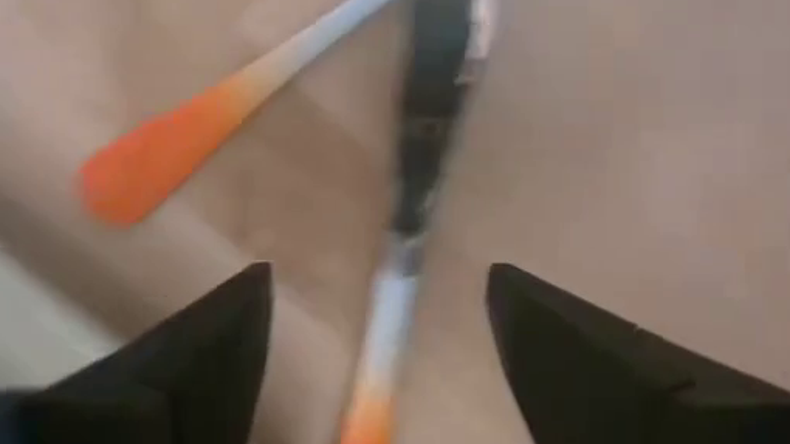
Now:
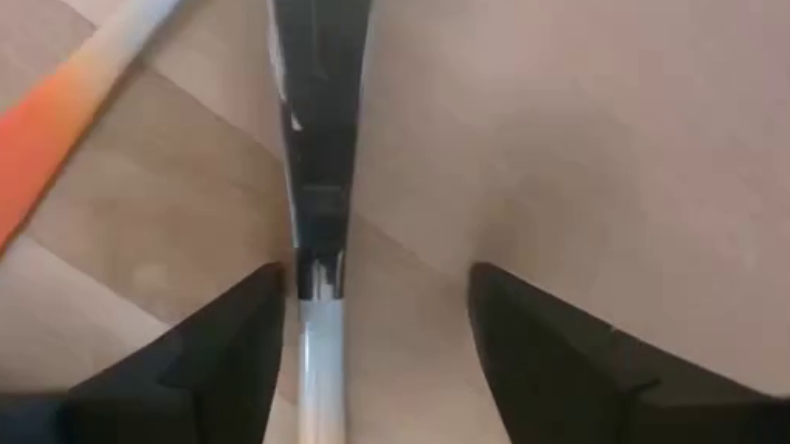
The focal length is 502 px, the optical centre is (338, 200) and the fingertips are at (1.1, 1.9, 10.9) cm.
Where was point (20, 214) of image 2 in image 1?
[176, 181]
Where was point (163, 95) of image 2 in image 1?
[303, 110]
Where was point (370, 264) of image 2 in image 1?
[439, 253]
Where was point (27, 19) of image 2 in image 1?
[208, 41]
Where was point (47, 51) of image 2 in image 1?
[218, 67]
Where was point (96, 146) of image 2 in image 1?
[244, 139]
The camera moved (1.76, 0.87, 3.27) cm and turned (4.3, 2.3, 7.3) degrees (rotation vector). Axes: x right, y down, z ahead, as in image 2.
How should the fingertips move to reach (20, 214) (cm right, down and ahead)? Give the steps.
Match in image 1: (176, 181)
Lens distortion: small
Without the rotation = (176, 181) rotated by (-4.3, -2.3, -7.3) degrees = (155, 241)
Shift in x = 155 - 20 = 135 px
Pixels from centre = 155 - 338 = -183 px
Depth = (focal length * move right - pixels from centre * move ahead) / shift = (502 * 1.76 - (-183) * 3.27) / 135 = (883.52 - (-598.41)) / 135 = 1481.93 / 135 = 11.0 cm
Right of the camera = (x - centre x) * depth / focal length = (20 - 338) * 11.0 / 502 = -7.0 cm
Down from the camera = (y - centre y) * depth / focal length = (214 - 200) * 11.0 / 502 = 0.3 cm
Offset = (right, down, depth) - fingertips = (-7.0, 0.3, 11.0) - (1.1, 1.9, 10.9) = (-8.1, -1.6, 0.1) cm
Is that point where the fingertips would close? no
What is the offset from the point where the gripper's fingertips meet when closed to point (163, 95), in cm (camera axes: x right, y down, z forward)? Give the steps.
Match in image 1: (303, 110)
Lens distortion: small
Without the rotation = (303, 110) rotated by (-4.3, -2.3, -7.3) degrees = (274, 154)
Shift in x = 274 - 163 = 111 px
Pixels from centre = 274 - 338 = -64 px
Depth = (focal length * move right - pixels from centre * move ahead) / shift = (502 * 1.76 - (-64) * 3.27) / 111 = (883.52 - (-209.28)) / 111 = 1092.8 / 111 = 9.8 cm
Right of the camera = (x - centre x) * depth / focal length = (163 - 338) * 9.8 / 502 = -3.4 cm
Down from the camera = (y - centre y) * depth / focal length = (95 - 200) * 9.8 / 502 = -2.0 cm
Offset = (right, down, depth) - fingertips = (-3.4, -2.0, 9.8) - (1.1, 1.9, 10.9) = (-4.5, -3.9, -1.1) cm
Is that point where the fingertips would close? no
